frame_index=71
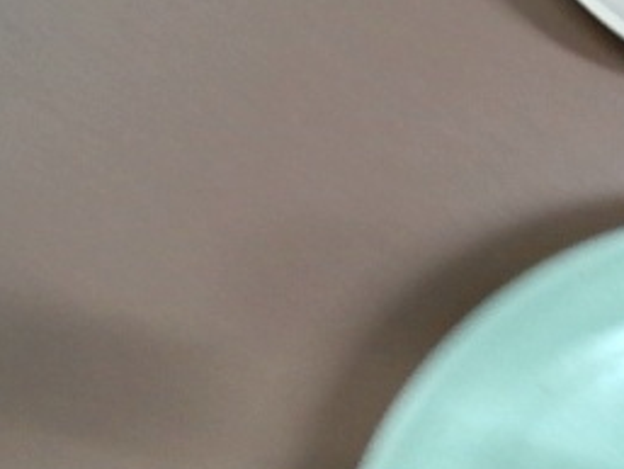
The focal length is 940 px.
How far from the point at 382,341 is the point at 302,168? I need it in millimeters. 50 millimetres.
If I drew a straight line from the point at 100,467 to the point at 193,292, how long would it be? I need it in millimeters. 51 millimetres.
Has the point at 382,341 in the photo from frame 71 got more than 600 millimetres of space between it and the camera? No.
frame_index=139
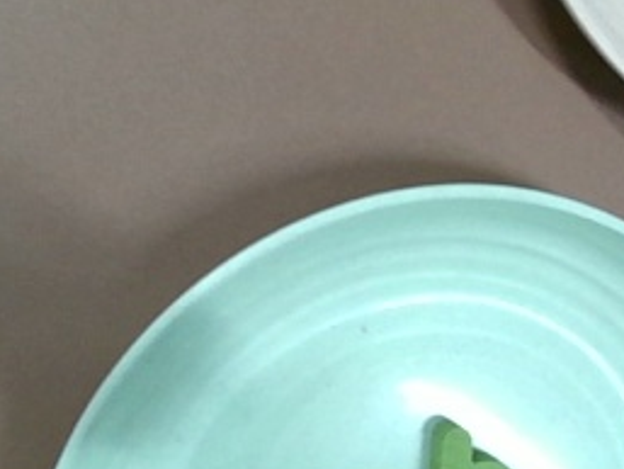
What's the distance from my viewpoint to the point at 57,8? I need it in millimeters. 225 millimetres.
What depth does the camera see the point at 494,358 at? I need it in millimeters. 242 millimetres.
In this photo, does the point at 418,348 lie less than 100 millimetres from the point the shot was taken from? No.
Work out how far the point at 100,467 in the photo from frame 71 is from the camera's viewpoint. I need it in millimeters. 249 millimetres.
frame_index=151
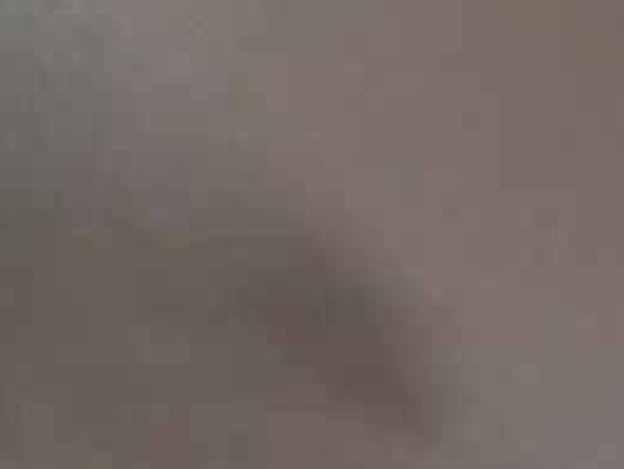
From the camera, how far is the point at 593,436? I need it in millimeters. 220 millimetres.
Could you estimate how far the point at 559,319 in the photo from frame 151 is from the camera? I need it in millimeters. 220 millimetres.
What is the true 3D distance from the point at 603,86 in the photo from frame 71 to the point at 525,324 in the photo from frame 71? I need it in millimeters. 68 millimetres.
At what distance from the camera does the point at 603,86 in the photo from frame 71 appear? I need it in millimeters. 244 millimetres.
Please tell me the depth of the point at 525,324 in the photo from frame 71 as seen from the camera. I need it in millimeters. 230 millimetres.
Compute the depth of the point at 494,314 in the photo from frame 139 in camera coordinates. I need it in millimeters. 239 millimetres.
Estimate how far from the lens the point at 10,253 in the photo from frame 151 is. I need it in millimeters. 215 millimetres.
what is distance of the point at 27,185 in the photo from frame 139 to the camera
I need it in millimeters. 227 millimetres.
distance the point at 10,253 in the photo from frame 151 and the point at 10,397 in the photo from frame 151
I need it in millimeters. 31 millimetres.
